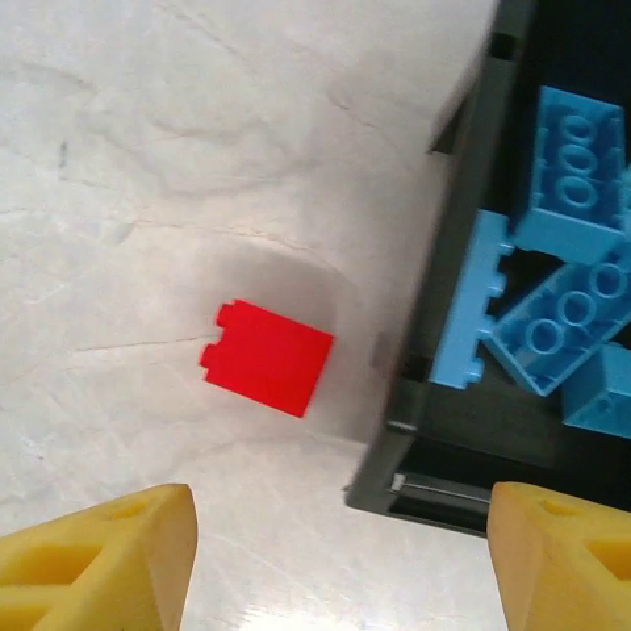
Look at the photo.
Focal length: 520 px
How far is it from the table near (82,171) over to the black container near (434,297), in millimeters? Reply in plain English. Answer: Just about 162 mm.
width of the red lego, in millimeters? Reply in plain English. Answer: Close to 39 mm.
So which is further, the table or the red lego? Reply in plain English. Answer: The table is the more distant one.
